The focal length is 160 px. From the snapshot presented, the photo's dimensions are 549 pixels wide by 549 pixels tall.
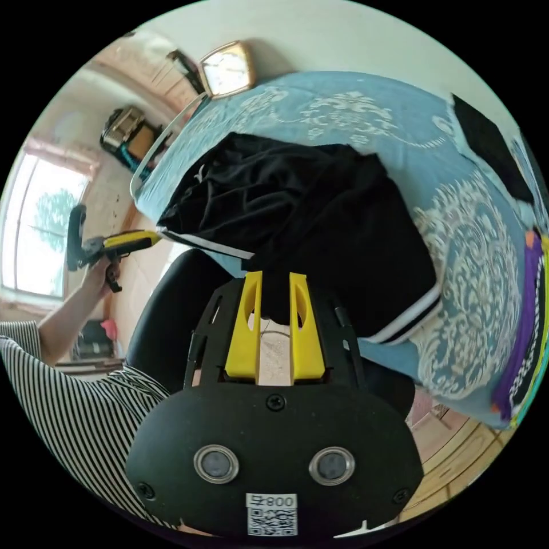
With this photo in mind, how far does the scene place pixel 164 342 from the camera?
262 mm

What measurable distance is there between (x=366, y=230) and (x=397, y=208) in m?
0.071

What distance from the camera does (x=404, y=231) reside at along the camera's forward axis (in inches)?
7.19

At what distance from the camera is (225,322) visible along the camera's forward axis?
0.258 ft

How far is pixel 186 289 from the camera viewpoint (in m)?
0.320

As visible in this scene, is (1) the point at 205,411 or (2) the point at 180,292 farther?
(2) the point at 180,292

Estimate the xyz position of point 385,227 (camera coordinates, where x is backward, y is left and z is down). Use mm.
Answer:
(-193, -156, -75)

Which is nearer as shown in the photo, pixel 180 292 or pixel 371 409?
pixel 371 409

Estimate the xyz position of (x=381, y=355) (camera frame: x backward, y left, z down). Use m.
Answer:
(-0.186, -0.150, 0.107)

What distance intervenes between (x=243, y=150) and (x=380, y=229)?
35.1 cm

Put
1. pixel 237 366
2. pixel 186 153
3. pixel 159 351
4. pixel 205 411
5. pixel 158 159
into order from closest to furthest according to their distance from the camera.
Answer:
pixel 205 411 → pixel 237 366 → pixel 159 351 → pixel 186 153 → pixel 158 159

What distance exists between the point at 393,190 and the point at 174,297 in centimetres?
45.8

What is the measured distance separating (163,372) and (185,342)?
0.250 feet

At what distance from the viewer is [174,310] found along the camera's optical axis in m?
0.296

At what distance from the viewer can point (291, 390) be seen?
4.8cm

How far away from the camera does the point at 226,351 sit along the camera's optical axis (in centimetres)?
6.7

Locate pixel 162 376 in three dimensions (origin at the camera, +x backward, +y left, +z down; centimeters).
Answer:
(-22.4, 21.5, 17.9)

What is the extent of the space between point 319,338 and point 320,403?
33 mm

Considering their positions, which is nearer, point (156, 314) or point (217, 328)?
point (217, 328)

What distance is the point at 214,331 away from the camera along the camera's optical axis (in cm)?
7.4

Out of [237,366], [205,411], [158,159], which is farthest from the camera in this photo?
[158,159]

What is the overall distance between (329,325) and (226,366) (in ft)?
0.175

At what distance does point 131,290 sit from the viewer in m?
1.780
